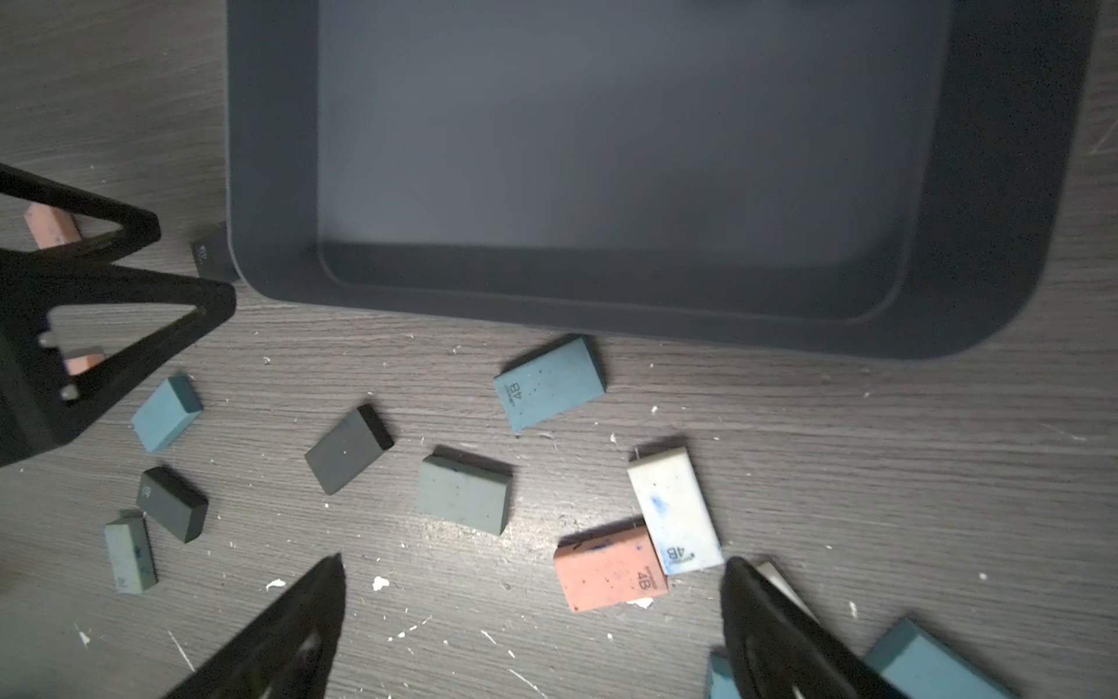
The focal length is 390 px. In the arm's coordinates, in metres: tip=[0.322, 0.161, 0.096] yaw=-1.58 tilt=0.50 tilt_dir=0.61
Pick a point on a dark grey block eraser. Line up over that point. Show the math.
Dark grey block eraser: at (358, 440)
Going straight down, the gripper lands at: (600, 461)
Error right in the image ≈ -0.122 m
Error up in the image ≈ 0.001 m
Image right, in the arm's axes = (cos(yaw), sin(yaw)) = (cos(-1.58), sin(-1.58)) = (-0.009, -1.000)
Image up, in the arm's axes = (-sin(yaw), cos(yaw)) = (1.000, -0.009)
Move = error right × image right + error up × image up = -0.122 × (-0.009, -1.000) + 0.001 × (1.000, -0.009) = (0.002, 0.122) m
New position = tip + move = (0.322, 0.161) + (0.002, 0.122) = (0.324, 0.283) m
Length of the move = √(0.002² + 0.122²) = 0.122 m
Lined up already (within 0.02 m)? 0.122 ≥ 0.02, so no
